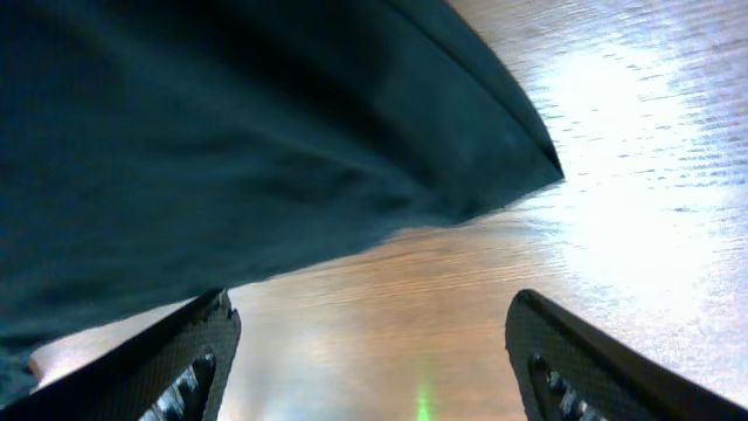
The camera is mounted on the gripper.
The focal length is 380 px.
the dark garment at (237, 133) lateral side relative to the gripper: Left
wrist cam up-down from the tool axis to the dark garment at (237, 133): Up by 0.040 meters
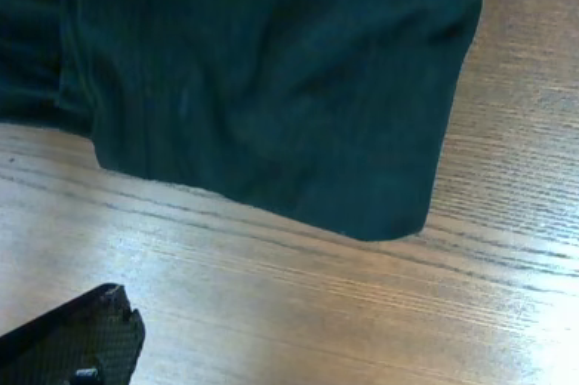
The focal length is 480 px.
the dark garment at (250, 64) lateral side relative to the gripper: Left
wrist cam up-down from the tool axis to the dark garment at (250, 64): Up by 0.037 meters
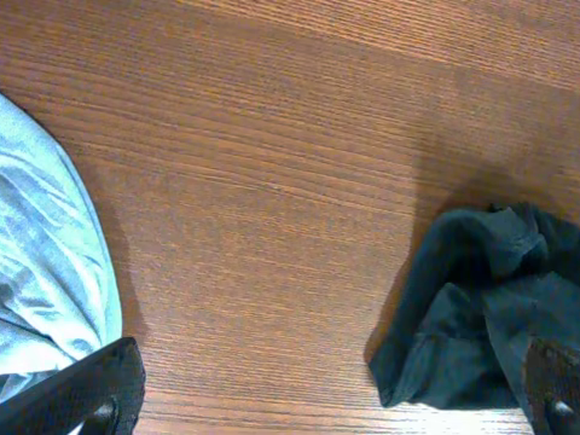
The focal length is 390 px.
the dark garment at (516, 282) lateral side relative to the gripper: Right
